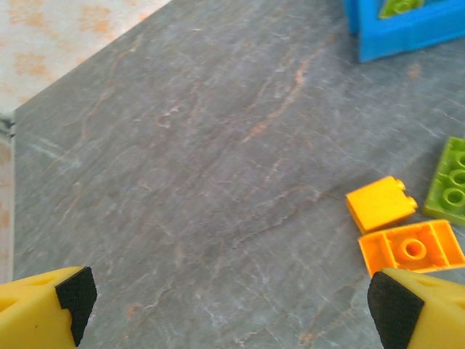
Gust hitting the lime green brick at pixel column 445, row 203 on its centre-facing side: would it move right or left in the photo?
Right
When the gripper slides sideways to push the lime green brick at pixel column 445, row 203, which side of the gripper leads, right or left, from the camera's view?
Right
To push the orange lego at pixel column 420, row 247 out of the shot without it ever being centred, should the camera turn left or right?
Left
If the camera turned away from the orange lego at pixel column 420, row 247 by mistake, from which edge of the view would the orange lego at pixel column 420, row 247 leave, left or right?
Right
